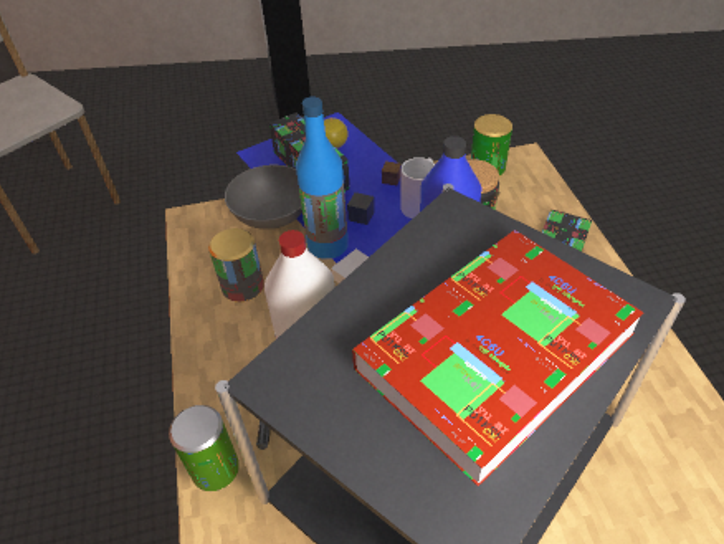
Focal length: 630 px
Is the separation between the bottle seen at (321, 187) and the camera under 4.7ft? Yes
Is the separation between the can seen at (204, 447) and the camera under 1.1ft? No
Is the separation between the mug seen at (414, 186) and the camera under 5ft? Yes
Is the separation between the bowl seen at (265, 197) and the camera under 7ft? Yes
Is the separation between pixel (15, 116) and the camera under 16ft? Yes
